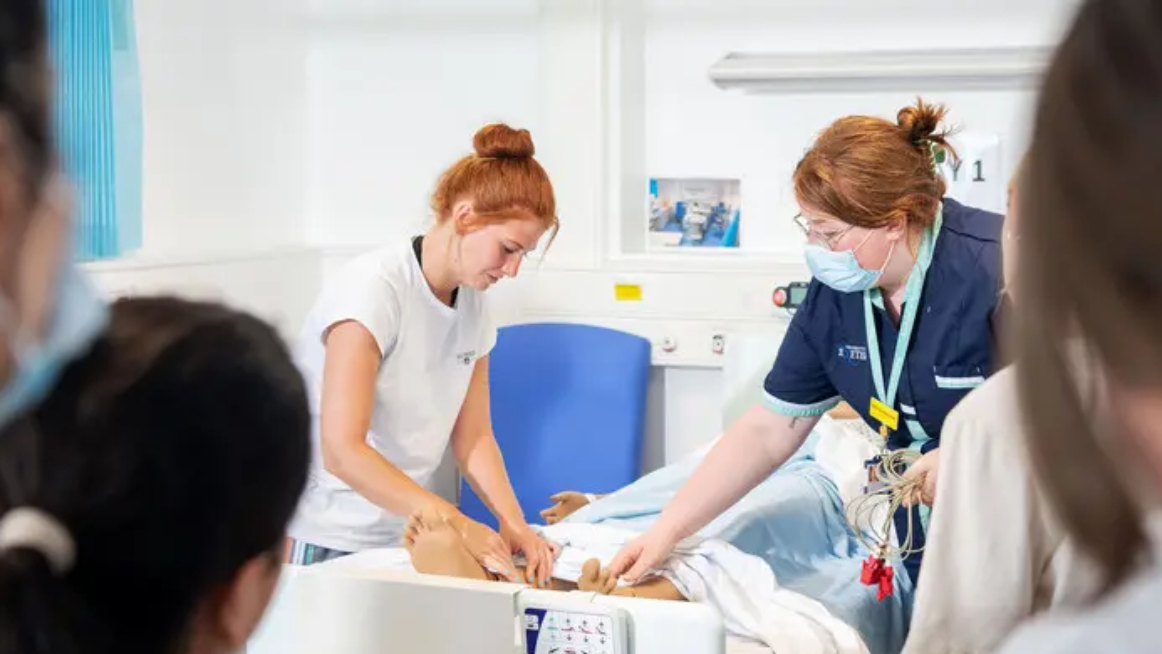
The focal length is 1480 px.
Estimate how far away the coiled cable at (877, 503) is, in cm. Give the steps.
Edge pixels: (890, 449), (890, 561)
Physical size ≈ 21.8 cm
Size in the image = 561 - 449 = 112 px
Distance from the camera = focal length * physical size / size in the image = 1480 * 21.8 / 112 = 288.1 cm
